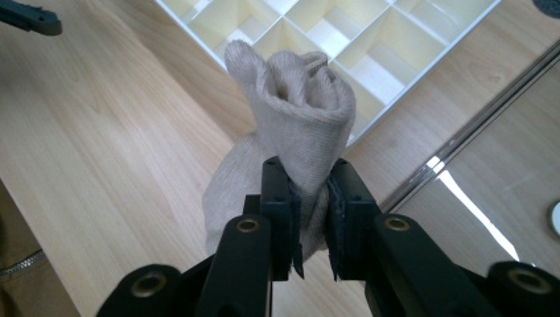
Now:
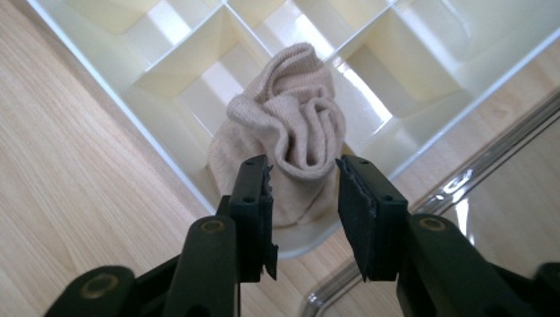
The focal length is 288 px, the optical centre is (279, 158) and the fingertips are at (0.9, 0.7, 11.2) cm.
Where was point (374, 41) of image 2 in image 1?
[385, 36]
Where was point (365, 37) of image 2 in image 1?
[377, 34]
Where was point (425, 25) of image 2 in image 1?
[426, 24]
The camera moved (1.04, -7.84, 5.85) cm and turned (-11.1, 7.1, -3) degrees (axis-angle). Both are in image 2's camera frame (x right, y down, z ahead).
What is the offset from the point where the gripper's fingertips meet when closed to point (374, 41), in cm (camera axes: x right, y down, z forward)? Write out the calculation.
Match in image 1: (385, 36)
Lens distortion: small
Without the rotation = (385, 36) rotated by (11.1, -7.1, 3) degrees = (363, -24)
Shift in y = -24 - 41 = -65 px
Pixels from centre = -24 - 158 = -182 px
Depth = (focal length * move down - pixels from centre * move ahead) / shift = (288 * (-7.84) - (-182) * 5.85) / (-65) = (-2257.92 - (-1064.7)) / (-65) = -1193.22 / (-65) = 18.4 cm
Right of the camera = (x - centre x) * depth / focal length = (374 - 279) * 18.4 / 288 = 6.1 cm
Down from the camera = (y - centre y) * depth / focal length = (41 - 158) * 18.4 / 288 = -7.5 cm
From the fingertips = (right, down, depth) - fingertips = (6.1, -7.5, 18.4) - (0.9, 0.7, 11.2) = (5.2, -8.2, 7.2) cm
Would closing now pinch that exact spot? no
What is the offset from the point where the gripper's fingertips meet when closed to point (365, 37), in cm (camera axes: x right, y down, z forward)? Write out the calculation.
Match in image 1: (377, 34)
Lens distortion: small
Without the rotation = (377, 34) rotated by (11.1, -7.1, 3) degrees = (355, -28)
Shift in y = -28 - 37 = -65 px
Pixels from centre = -28 - 158 = -186 px
Depth = (focal length * move down - pixels from centre * move ahead) / shift = (288 * (-7.84) - (-186) * 5.85) / (-65) = (-2257.92 - (-1088.1)) / (-65) = -1169.82 / (-65) = 18.0 cm
Right of the camera = (x - centre x) * depth / focal length = (365 - 279) * 18.0 / 288 = 5.4 cm
Down from the camera = (y - centre y) * depth / focal length = (37 - 158) * 18.0 / 288 = -7.6 cm
From the fingertips = (right, down, depth) - fingertips = (5.4, -7.6, 18.0) - (0.9, 0.7, 11.2) = (4.5, -8.3, 6.8) cm
Would closing now pinch that exact spot? no
